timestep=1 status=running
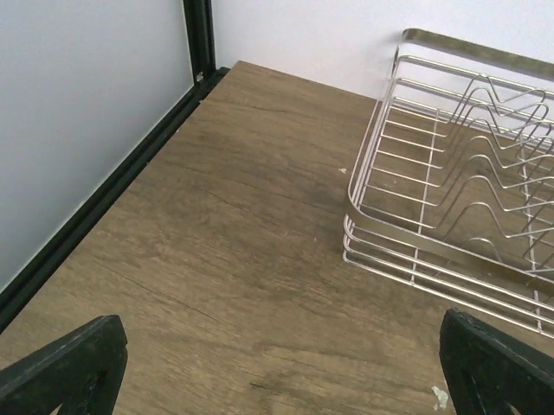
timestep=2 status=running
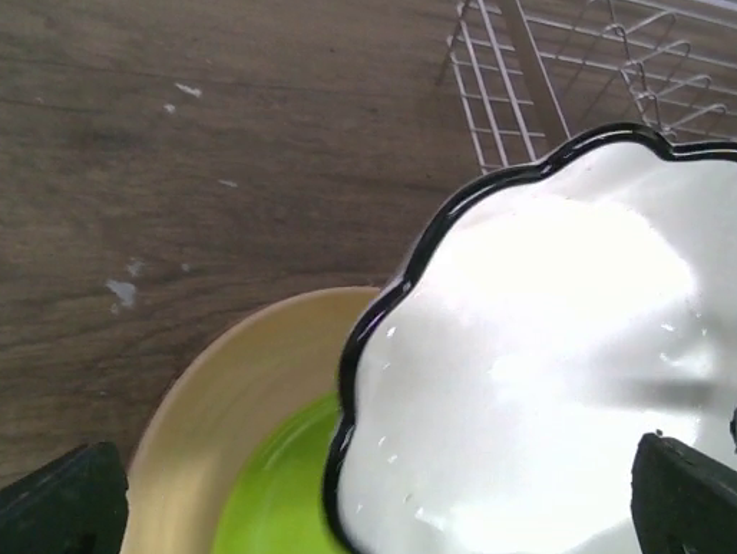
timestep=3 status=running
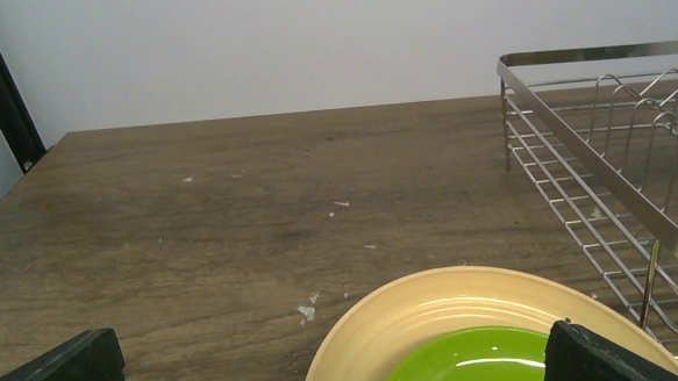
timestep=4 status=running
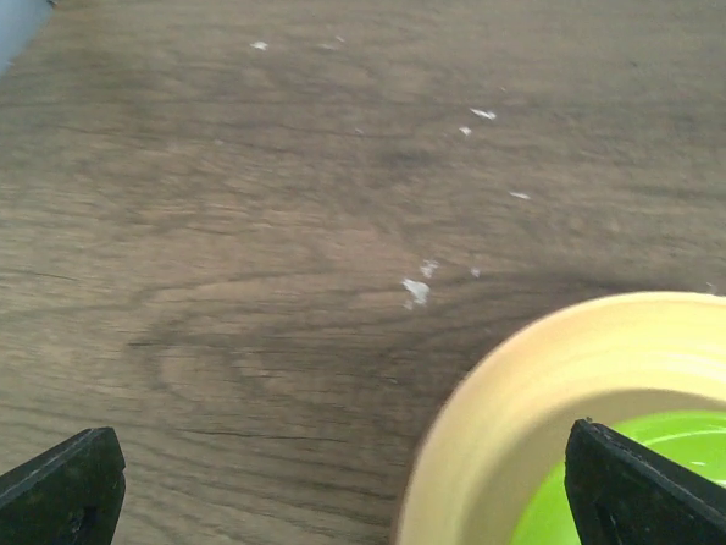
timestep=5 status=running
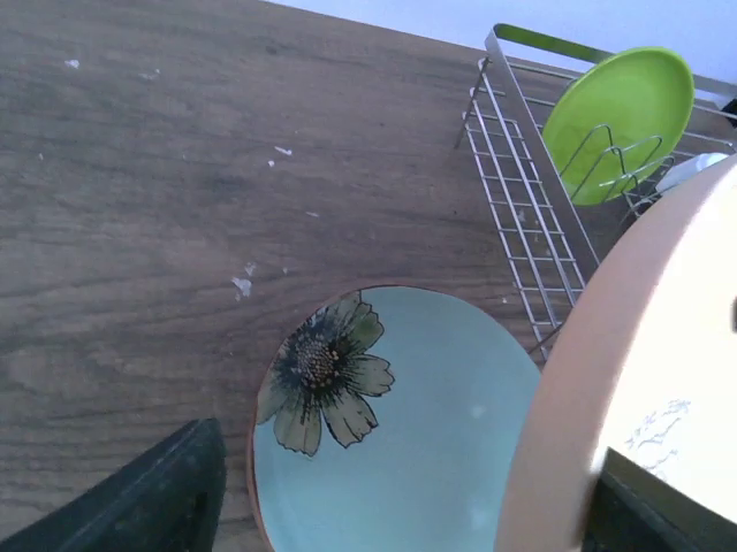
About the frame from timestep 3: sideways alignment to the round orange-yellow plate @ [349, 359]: 1.0 cm right.
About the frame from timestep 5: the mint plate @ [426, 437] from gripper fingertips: 18.8 cm.
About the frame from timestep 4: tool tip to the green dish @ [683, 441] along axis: 5.0 cm.
